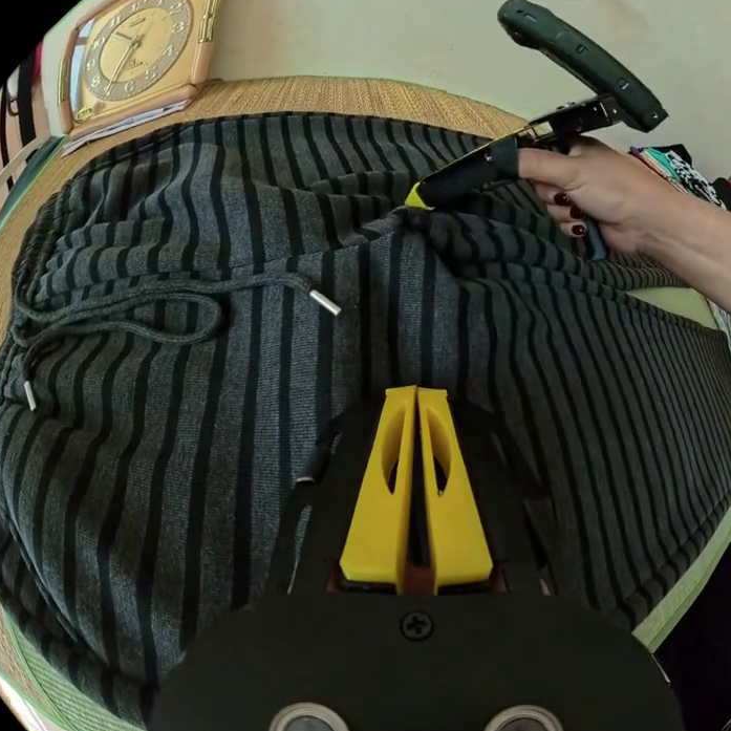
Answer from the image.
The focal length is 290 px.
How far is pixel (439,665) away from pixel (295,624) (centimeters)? 2.9
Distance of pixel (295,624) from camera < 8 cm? yes
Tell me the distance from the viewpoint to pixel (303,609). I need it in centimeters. 4.6
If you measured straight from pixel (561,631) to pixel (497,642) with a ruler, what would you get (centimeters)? 1.4
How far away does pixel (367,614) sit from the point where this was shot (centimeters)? 4.4
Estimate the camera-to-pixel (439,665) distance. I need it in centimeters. 3.3
